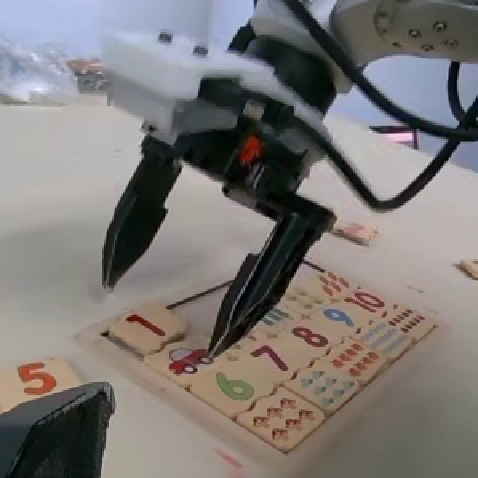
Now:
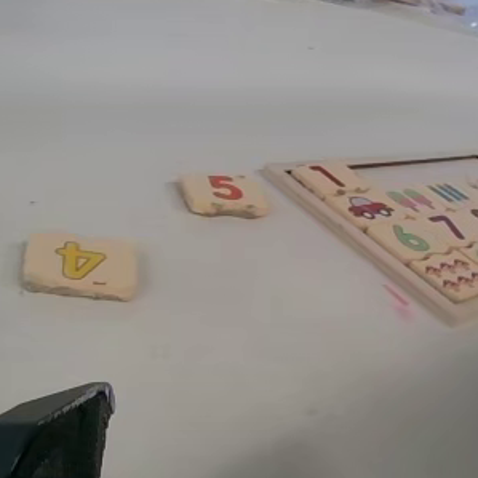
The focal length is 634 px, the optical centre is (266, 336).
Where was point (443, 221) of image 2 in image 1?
[266, 352]
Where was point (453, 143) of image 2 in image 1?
hidden
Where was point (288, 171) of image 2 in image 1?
[104, 333]
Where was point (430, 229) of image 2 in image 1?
[254, 367]
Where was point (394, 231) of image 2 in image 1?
[217, 381]
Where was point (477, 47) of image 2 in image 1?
hidden
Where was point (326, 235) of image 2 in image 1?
[150, 406]
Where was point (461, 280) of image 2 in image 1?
[289, 424]
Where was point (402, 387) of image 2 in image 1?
out of view
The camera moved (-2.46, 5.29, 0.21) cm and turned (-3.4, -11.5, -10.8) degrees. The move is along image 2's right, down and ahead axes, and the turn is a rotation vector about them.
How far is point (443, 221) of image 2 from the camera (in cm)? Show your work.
Match in image 1: (266, 352)
Lens distortion: small
Without the rotation = (266, 352) rotated by (3.4, 11.5, 10.8) degrees = (395, 326)
Disparity in y = 326 − 221 = 105 px
Pixels from centre = 326 − 336 = -10 px
Depth = (focal length × move down − pixels from centre × move ahead) / disparity = (634 × 5.29 − (-10) × 0.21) / 105 = (3353.86 − (-2.1)) / 105 = 3355.96 / 105 = 32.0 cm
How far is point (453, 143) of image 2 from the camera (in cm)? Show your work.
Match in image 1: hidden, so can't triangulate
Depth by eye ≈ 43.6 cm
